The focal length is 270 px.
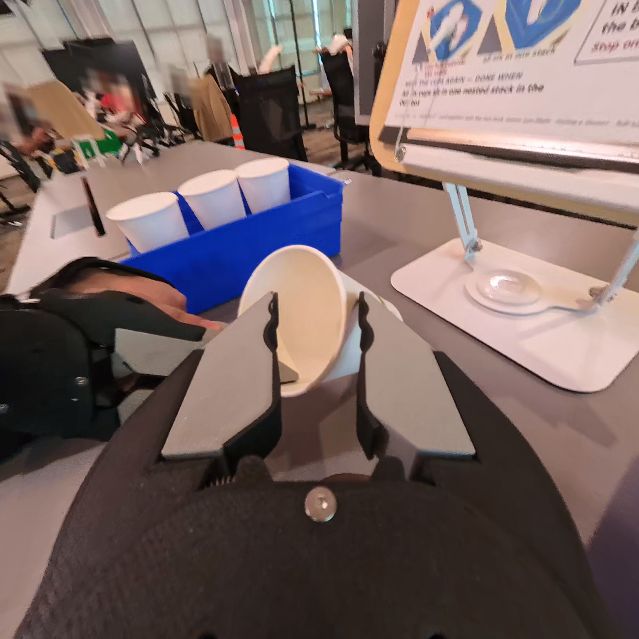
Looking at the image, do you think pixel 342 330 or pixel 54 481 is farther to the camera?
pixel 54 481

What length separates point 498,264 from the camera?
33.9cm

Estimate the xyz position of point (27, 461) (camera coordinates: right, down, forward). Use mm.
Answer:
(-258, 125, 237)

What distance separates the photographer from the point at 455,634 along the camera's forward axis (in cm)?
3.7

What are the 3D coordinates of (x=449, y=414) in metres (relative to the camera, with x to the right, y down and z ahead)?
(0.034, 0.025, 0.071)

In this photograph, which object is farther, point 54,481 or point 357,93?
point 357,93

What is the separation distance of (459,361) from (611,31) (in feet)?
0.733

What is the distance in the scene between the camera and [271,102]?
1.785 meters

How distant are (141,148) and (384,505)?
162.0cm

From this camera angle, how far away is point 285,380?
0.163m

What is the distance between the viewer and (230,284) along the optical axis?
13.71 inches

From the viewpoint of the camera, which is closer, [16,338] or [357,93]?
[16,338]

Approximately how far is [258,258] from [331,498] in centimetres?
32.7

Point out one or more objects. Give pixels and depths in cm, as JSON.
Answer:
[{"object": "grey table", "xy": [559, 447], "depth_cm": 19.0}, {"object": "stand", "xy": [501, 311], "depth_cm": 28.0}, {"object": "paper cup", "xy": [304, 318], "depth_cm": 17.6}, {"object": "blue bin", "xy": [263, 238], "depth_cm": 33.3}]

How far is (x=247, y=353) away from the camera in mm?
91

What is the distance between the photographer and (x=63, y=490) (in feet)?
0.706

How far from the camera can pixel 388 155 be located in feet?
0.900

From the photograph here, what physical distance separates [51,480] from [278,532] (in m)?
0.294
